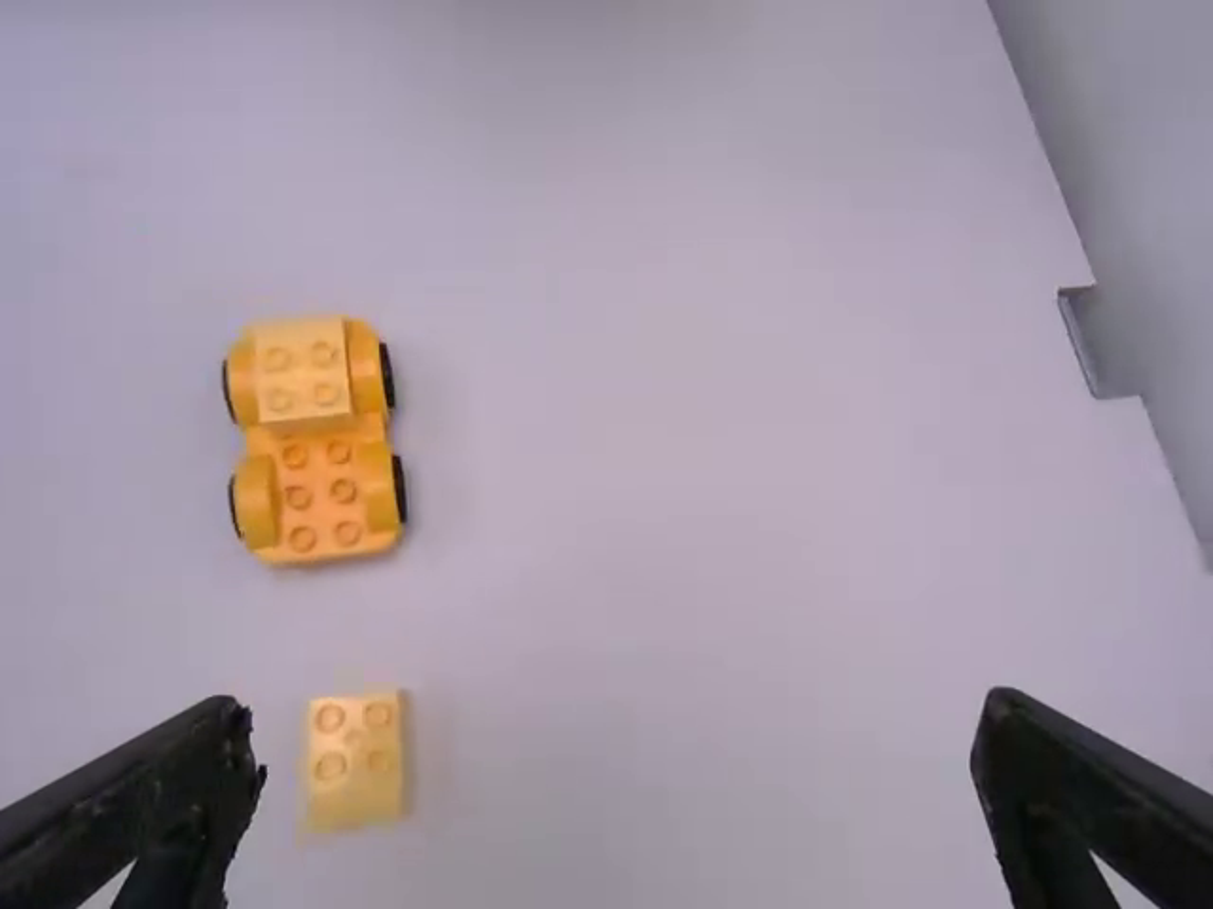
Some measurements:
<question>What gripper opening do I need for the pale-topped yellow studded block at column 355, row 762? Answer in cm.</question>
<answer>3.5 centimeters.</answer>
<question>What's the distance to the pale-topped yellow studded block at column 355, row 762 from the camera position? Answer in cm.</question>
<answer>25.4 centimeters.</answer>
